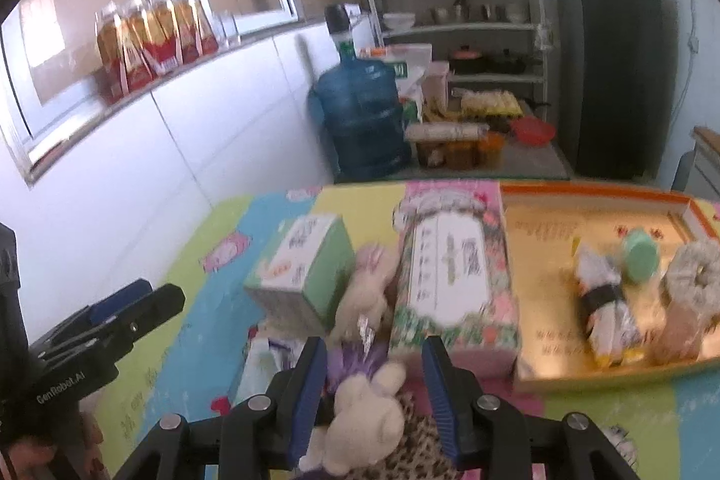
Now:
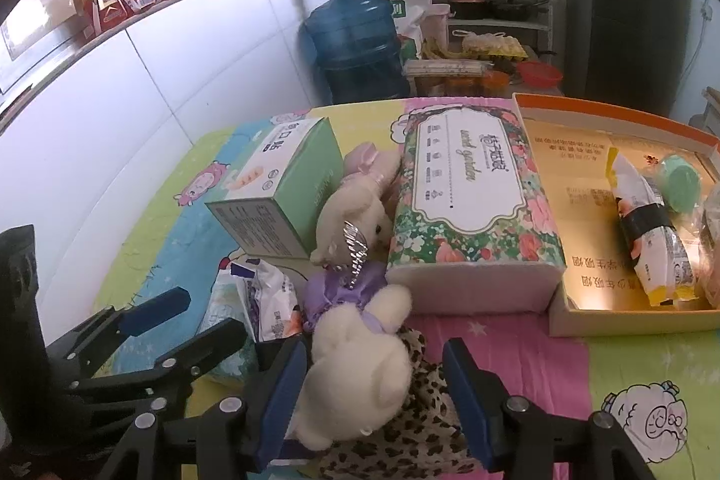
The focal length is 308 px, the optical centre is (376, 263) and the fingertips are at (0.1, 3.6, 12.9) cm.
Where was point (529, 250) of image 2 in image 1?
[489, 338]
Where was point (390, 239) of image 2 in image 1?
[390, 329]
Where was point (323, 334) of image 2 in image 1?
[342, 396]
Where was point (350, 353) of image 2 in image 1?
[361, 408]
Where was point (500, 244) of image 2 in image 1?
[468, 335]
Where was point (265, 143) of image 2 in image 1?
[290, 237]
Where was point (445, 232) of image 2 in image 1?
[430, 325]
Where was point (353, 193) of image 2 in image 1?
[364, 294]
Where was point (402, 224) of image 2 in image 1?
[399, 318]
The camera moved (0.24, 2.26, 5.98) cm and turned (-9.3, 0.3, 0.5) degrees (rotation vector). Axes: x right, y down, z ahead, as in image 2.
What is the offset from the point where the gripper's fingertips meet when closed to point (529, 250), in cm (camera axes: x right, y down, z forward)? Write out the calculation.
Same point in image 1: (489, 338)
Lens distortion: small
With the camera's turn undone = (489, 338) rotated by (9.3, -0.3, -0.5) degrees = (485, 286)
Disparity in x = 485 - 529 = -44 px
Pixels from centre = 485 - 376 = 109 px
Depth = (focal length * move right - pixels from centre * move ahead) / disparity = (308 * 0.24 - 109 * 5.98) / (-44) = (73.92 - 651.82) / (-44) = -577.9 / (-44) = 13.1 cm
Right of the camera ≈ 7.1 cm
Down from the camera ≈ -0.6 cm
Offset = (right, down, depth) - fingertips = (7.1, -0.6, 13.1) - (0.1, 3.6, 12.9) = (7.0, -4.2, 0.2) cm
Between the fingers? no
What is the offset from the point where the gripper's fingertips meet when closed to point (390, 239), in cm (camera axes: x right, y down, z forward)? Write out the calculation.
Same point in image 1: (390, 329)
Lens distortion: small
With the camera's turn undone = (390, 329) rotated by (9.3, -0.3, -0.5) degrees = (388, 278)
Disparity in y = 278 - 239 = 39 px
Pixels from centre = 278 - 263 = 15 px
Depth = (focal length * move down - pixels from centre * move ahead) / disparity = (308 * 2.26 - 15 * 5.98) / 39 = (696.08 - 89.7) / 39 = 606.38 / 39 = 15.5 cm
Right of the camera = (x - centre x) * depth / focal length = (390 - 376) * 15.5 / 308 = 0.7 cm
Down from the camera = (y - centre y) * depth / focal length = (239 - 263) * 15.5 / 308 = -1.2 cm
Offset = (right, down, depth) - fingertips = (0.7, -1.2, 15.5) - (0.1, 3.6, 12.9) = (0.6, -4.8, 2.6) cm
Between the fingers? no
